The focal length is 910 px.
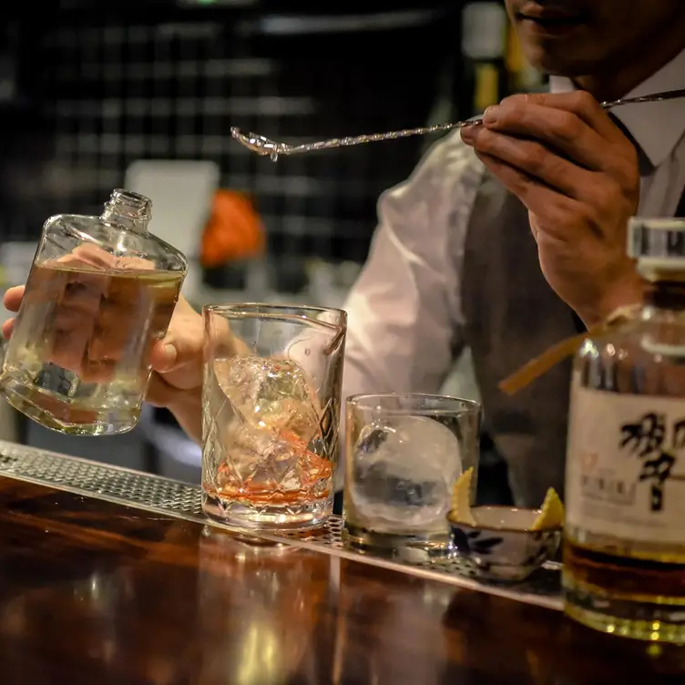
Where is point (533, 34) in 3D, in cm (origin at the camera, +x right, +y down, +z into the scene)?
(22, -36, 106)

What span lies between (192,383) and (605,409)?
2.02 ft

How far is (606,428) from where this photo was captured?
506 millimetres

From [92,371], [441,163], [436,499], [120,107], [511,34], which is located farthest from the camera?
[120,107]

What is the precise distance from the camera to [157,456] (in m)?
2.55

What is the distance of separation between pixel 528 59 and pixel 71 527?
2.52 ft

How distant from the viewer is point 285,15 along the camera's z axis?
108 inches

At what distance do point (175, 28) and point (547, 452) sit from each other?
2236 mm

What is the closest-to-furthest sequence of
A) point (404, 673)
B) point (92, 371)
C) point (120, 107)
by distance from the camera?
point (404, 673) → point (92, 371) → point (120, 107)

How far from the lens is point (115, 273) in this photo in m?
0.78

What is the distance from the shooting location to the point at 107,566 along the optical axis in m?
0.62

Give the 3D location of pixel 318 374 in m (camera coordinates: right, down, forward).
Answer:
(-0.02, 0.03, 0.76)

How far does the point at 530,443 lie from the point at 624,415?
0.79 meters

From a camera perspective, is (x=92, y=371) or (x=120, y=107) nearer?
(x=92, y=371)

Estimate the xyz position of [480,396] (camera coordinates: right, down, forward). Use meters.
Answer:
(0.21, 0.08, 1.36)

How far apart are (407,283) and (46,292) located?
67 centimetres

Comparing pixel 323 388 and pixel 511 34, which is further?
pixel 511 34

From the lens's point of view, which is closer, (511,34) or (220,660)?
(220,660)

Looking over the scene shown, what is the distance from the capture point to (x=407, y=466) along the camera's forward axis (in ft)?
2.18

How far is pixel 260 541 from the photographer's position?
697mm

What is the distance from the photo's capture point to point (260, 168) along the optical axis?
2.93m

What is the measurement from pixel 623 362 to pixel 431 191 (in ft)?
2.90

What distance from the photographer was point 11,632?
0.49 m
